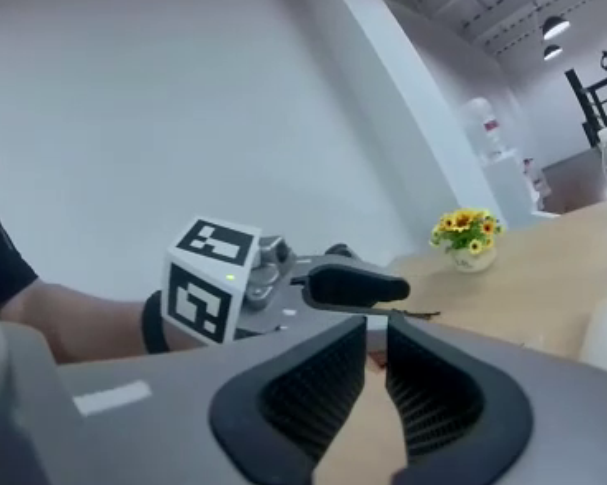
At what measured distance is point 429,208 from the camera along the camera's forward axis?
110.9 cm

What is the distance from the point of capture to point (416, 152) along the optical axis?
3.412ft

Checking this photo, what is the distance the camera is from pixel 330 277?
0.236 metres

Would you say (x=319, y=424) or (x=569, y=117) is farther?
(x=569, y=117)

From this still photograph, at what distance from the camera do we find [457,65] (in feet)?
7.584

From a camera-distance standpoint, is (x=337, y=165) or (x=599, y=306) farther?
(x=337, y=165)

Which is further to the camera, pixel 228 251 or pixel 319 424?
pixel 228 251

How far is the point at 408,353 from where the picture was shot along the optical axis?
8.7 centimetres

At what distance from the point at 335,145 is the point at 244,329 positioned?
101.1cm

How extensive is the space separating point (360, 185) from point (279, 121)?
443mm

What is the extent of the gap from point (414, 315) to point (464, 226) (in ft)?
0.830

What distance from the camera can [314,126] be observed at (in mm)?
1011

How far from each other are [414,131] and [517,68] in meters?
4.875

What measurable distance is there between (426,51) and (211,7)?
2.269 metres

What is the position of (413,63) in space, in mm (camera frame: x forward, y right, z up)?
(1110, 586, 1039)

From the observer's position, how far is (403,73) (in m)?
1.022

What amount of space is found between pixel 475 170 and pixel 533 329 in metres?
1.240

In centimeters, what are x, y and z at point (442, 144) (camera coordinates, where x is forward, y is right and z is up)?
(104.9, 68.7, 49.0)

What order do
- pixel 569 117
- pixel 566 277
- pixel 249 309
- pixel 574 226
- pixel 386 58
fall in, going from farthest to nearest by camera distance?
pixel 569 117 → pixel 386 58 → pixel 574 226 → pixel 566 277 → pixel 249 309

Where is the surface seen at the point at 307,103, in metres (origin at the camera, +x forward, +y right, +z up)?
(1.021, -0.007, 0.616)

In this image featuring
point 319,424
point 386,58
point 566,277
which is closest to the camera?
point 319,424

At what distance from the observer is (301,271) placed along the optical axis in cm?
23.4

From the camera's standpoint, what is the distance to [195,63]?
809mm
